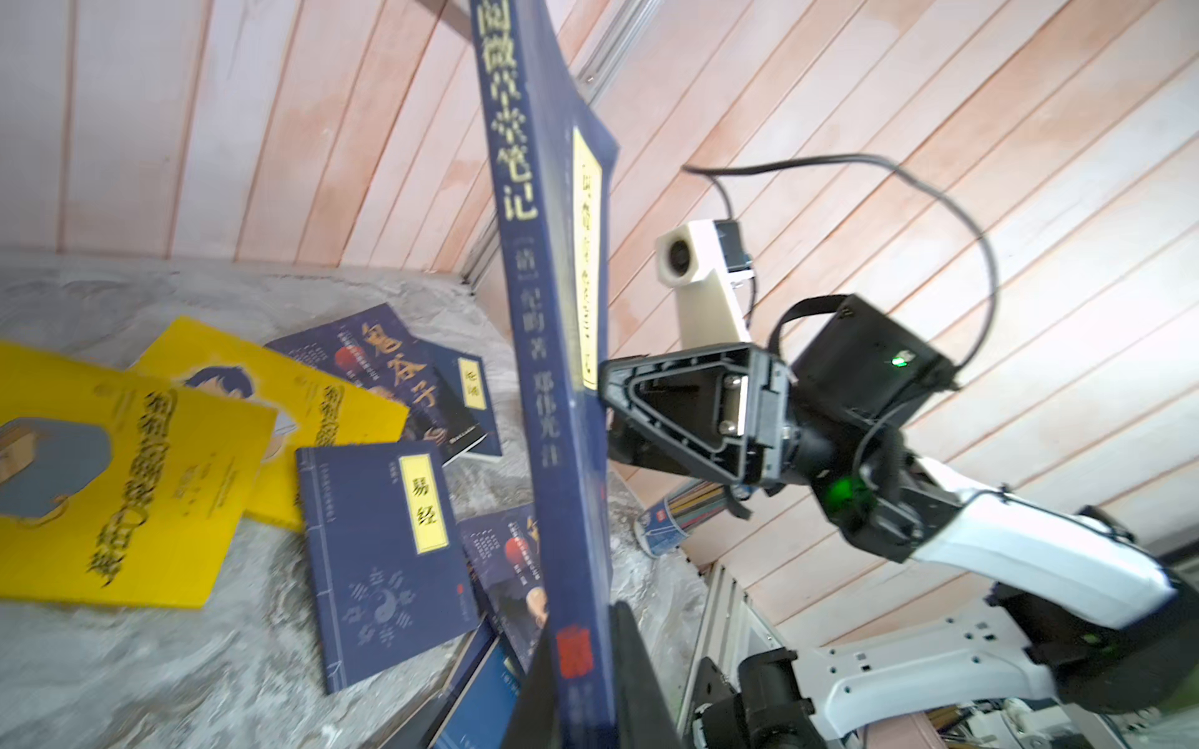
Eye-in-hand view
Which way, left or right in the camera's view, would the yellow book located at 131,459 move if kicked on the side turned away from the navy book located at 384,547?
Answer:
right
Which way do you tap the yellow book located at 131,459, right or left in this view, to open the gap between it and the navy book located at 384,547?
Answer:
left
